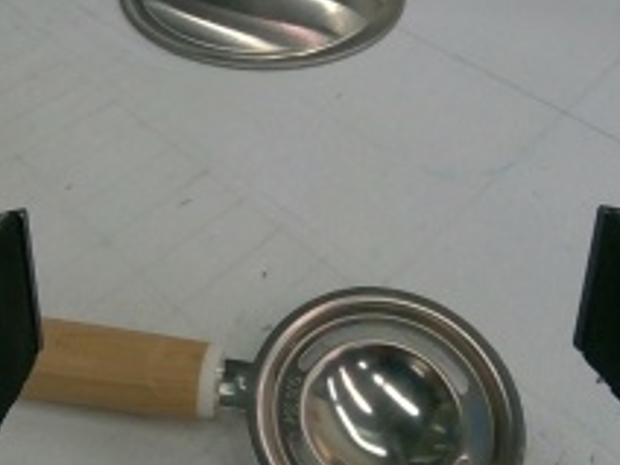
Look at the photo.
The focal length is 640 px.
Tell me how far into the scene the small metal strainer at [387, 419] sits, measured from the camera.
0.168 m
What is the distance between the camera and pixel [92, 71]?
0.271 m
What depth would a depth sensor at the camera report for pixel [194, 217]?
0.222 m
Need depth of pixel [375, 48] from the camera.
0.297 m
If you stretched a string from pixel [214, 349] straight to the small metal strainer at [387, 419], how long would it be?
0.048 m
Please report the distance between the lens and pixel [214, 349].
0.170 m
